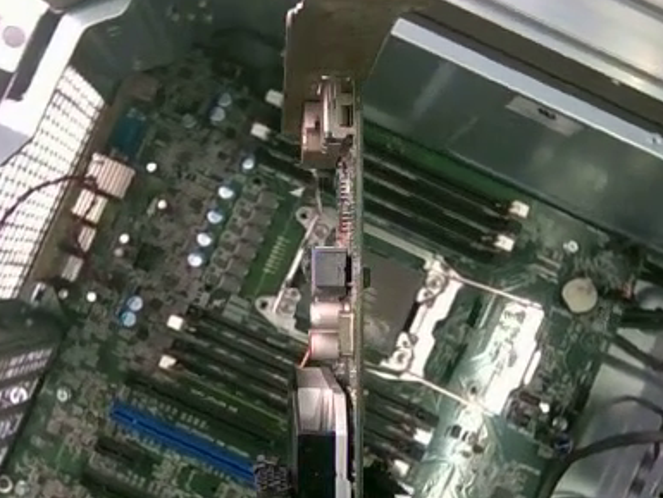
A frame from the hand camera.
the surface at (204, 441) camera depth	0.374 meters
the surface at (484, 497) camera depth	0.382 meters
the surface at (266, 85) camera depth	0.385 meters
the surface at (4, 491) camera depth	0.367 meters
the surface at (55, 23) camera depth	0.252 meters
the surface at (286, 257) camera depth	0.384 meters
depth reading for the surface at (40, 254)	0.344 meters
the surface at (484, 497) ↔ the surface at (286, 257) distance	0.176 meters
